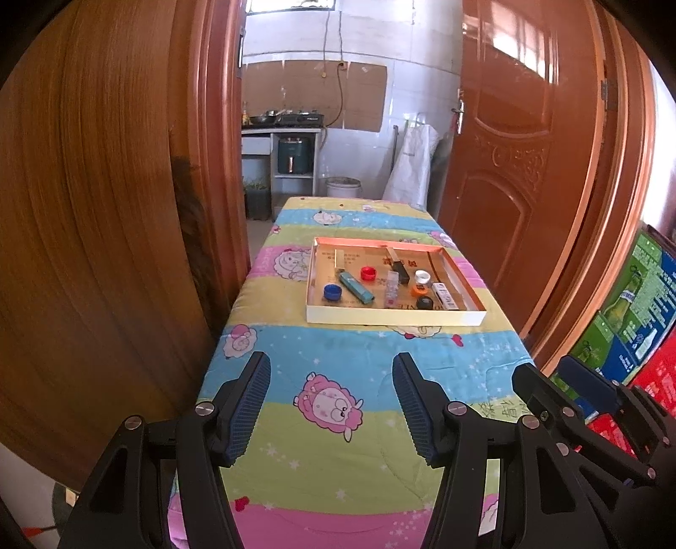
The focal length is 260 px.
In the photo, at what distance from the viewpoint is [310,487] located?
7.87 inches

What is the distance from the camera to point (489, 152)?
2.601 feet

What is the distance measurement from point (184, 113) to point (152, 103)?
0.10 m

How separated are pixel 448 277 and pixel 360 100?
2.04 metres

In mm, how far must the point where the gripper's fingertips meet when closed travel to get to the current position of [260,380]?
43

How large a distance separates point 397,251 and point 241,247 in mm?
330

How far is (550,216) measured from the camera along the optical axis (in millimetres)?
541

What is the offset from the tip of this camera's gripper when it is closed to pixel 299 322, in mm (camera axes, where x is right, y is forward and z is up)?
(-50, 256, -15)

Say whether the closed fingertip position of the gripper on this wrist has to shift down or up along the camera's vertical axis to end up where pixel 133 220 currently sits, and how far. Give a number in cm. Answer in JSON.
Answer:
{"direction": "up", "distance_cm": 9.7}

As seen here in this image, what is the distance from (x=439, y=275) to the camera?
515 mm

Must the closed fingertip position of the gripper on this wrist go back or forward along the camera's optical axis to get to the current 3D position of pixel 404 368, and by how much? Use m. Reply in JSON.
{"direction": "back", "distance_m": 0.028}

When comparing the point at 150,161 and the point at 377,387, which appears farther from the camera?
the point at 377,387

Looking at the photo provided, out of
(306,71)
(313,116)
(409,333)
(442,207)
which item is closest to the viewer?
(409,333)

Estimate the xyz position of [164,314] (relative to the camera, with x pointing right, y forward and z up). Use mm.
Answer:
(-189, 246, -28)

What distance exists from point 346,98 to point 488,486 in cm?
243.6

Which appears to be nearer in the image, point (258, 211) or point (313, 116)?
point (313, 116)

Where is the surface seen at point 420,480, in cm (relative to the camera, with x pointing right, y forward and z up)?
(9.0, 20.5, -19.9)

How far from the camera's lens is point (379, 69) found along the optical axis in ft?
5.29

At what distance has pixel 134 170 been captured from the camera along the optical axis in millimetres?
165

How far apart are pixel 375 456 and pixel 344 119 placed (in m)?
2.33

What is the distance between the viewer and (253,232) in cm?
183.4

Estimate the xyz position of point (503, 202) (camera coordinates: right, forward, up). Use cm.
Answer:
(61.7, 76.1, 31.5)

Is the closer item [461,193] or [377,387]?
[377,387]

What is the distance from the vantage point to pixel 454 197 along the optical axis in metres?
1.13

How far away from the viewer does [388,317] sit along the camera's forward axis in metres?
0.38

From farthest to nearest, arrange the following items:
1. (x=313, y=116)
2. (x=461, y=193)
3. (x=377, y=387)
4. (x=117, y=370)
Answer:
(x=313, y=116)
(x=461, y=193)
(x=377, y=387)
(x=117, y=370)

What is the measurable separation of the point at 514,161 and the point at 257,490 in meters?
1.06
